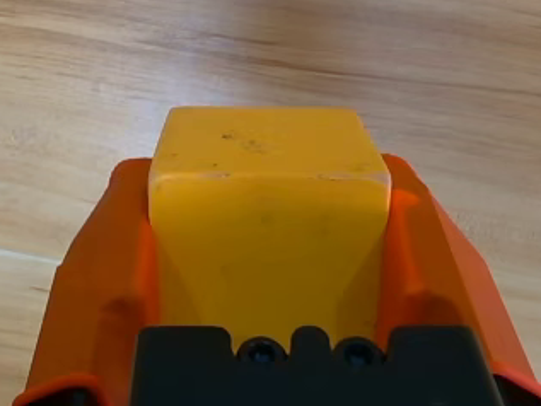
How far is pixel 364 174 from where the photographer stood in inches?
4.71

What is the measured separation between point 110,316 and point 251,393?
0.105 feet

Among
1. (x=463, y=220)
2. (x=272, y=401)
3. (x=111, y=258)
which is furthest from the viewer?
(x=463, y=220)

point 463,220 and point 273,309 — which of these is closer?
point 273,309

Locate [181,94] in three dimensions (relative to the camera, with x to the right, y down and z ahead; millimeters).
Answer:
(-34, -41, 249)

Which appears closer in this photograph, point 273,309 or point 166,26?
point 273,309

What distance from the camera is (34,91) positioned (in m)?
0.249

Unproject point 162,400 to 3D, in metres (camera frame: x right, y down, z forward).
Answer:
(-0.012, 0.022, 0.076)

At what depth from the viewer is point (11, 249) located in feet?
0.897

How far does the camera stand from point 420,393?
0.255ft

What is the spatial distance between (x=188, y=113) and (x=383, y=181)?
4.5 cm

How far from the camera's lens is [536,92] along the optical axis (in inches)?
9.74

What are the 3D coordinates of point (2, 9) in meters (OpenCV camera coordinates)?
(-0.100, -0.072, 0.238)

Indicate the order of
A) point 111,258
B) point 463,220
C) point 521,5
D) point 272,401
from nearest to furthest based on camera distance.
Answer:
point 272,401 → point 111,258 → point 521,5 → point 463,220

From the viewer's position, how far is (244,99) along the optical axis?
250mm

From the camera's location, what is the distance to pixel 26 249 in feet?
0.897

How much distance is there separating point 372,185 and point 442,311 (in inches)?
1.05

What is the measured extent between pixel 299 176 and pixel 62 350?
0.049 meters

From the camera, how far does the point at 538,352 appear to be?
286mm

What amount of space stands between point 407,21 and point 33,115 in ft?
0.476

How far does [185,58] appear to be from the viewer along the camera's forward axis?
24.4 cm

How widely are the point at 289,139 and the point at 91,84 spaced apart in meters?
0.142

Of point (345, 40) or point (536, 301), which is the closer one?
point (345, 40)
